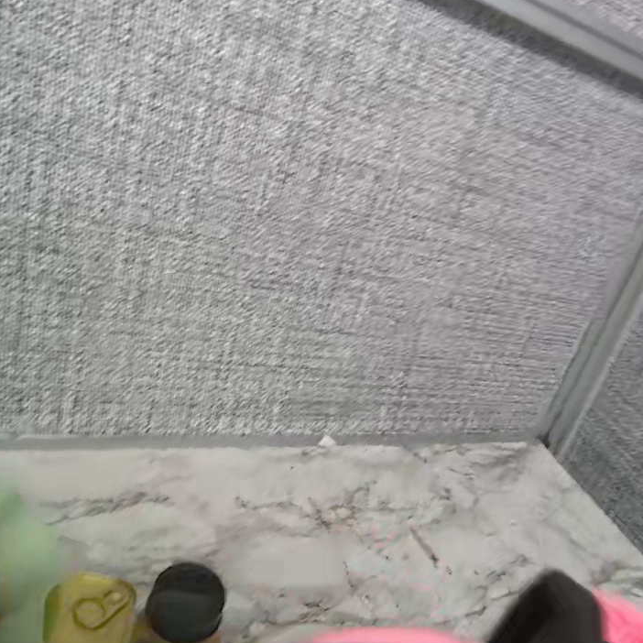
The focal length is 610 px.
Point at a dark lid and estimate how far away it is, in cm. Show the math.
Position in the image: (187, 599)
Opposite edges: (150, 594), (222, 612)
Size in the image = √((222 - 150)² + (612 - 594)²) = 74 px
Real size ≈ 4.1 cm
Distance = focal length × real size / size in the image = 610 × 4.1 / 74 = 33.8 cm
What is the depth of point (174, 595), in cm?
34.3
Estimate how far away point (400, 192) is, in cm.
63.5
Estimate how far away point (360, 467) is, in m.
0.676
